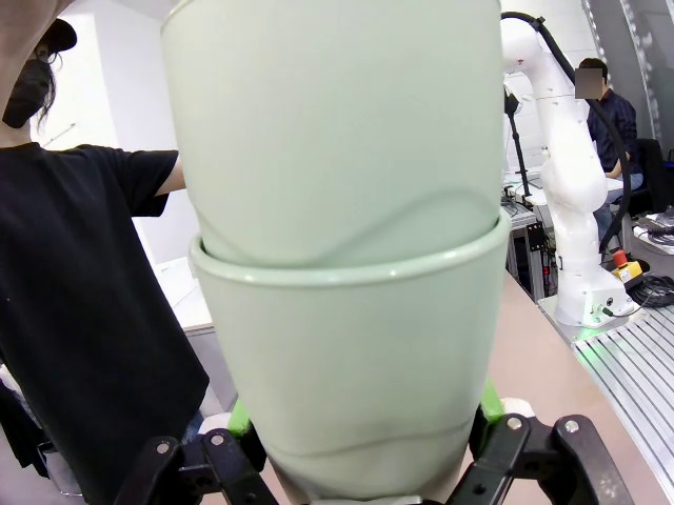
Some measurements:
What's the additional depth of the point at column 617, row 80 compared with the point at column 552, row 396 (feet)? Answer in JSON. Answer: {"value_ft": 7.6}
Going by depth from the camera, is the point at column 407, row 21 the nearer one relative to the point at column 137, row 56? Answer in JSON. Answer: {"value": true}
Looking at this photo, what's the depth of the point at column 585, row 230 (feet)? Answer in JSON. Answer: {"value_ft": 2.4}
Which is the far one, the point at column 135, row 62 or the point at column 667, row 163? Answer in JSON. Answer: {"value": "point at column 667, row 163"}
